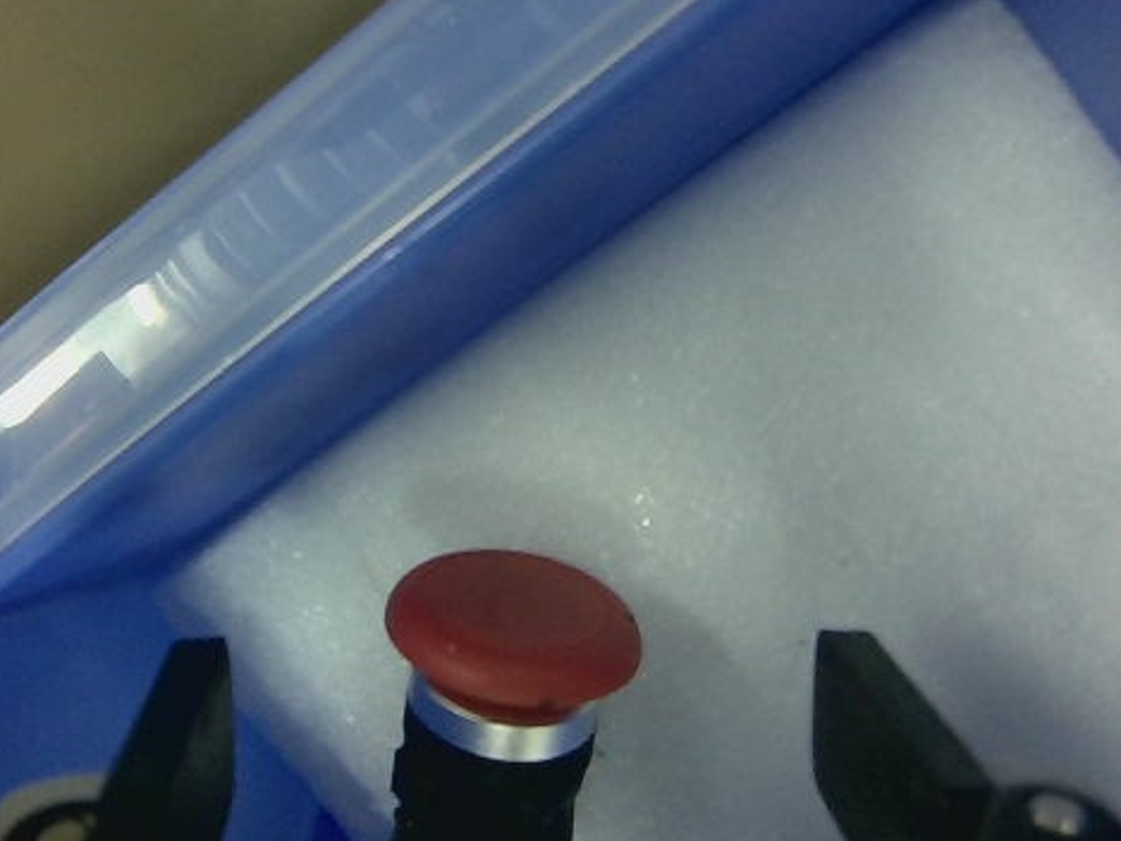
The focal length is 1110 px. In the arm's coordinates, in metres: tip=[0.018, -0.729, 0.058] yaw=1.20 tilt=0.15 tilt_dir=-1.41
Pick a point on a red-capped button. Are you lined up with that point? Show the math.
Red-capped button: pixel (510, 634)
Going straight down, the gripper lands at: (515, 675)
Gap right in the image ≈ -0.002 m
Gap up in the image ≈ 0.005 m
Image right, in the arm's axes = (cos(yaw), sin(yaw)) = (cos(1.20), sin(1.20)) = (0.362, 0.932)
Image up, in the arm's axes = (-sin(yaw), cos(yaw)) = (-0.932, 0.362)
Move = gap right * image right + gap up * image up = -0.002 * (0.362, 0.932) + 0.005 * (-0.932, 0.362) = (-0.005, 0.000) m
New position = tip + move = (0.018, -0.729) + (-0.005, 0.000) = (0.013, -0.729) m
Length of the move = sqrt((-0.005)^2 + 0.000^2) = 0.005 m
Lined up (within 0.02 m)? 0.005 < 0.02, so yes
